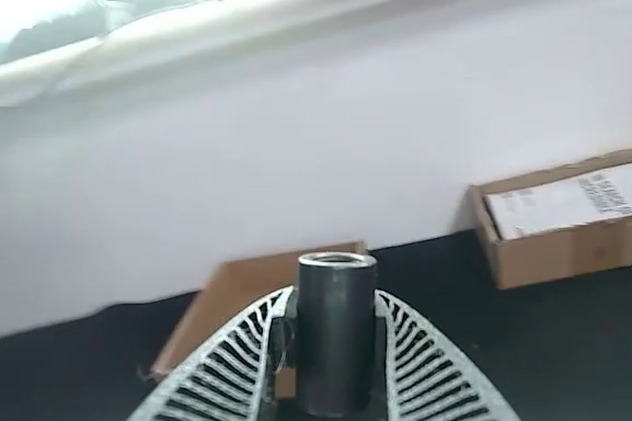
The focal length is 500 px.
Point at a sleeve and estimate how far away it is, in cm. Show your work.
Pixel: (336, 333)
Edge pixels: (287, 334), (376, 334)
Size in pixels = 376 - 287 = 89 px
True size ≈ 2.2 cm
Depth = focal length * true size / size in pixels = 500 * 2.2 / 89 = 12.4 cm
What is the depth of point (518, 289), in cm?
42.9
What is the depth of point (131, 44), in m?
0.423
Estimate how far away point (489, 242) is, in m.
0.440
